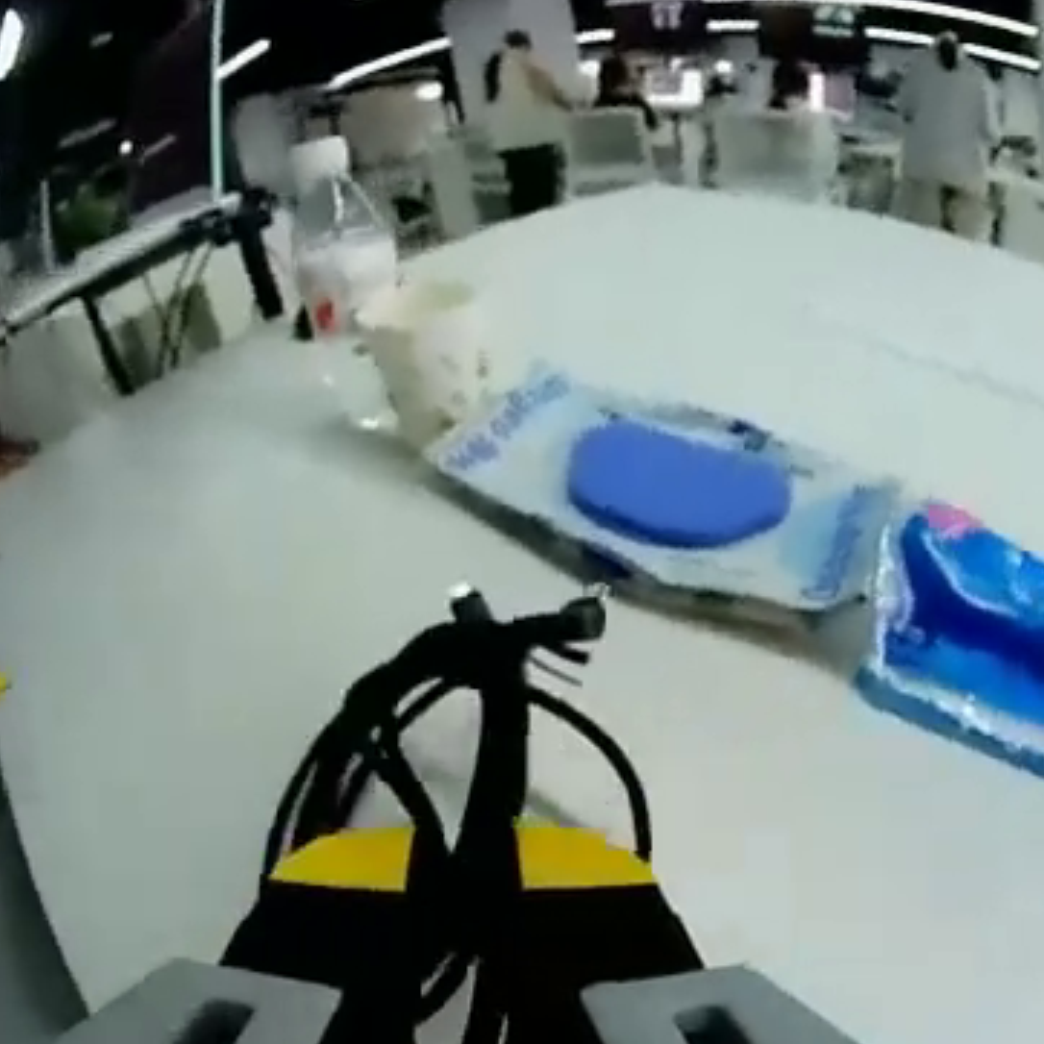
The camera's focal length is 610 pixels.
> How wide must the gripper open to fit around the cup?
6 centimetres
> What is the Euclidean distance between the cup at <425, 330> and the small bottle at <347, 261>?
7 centimetres
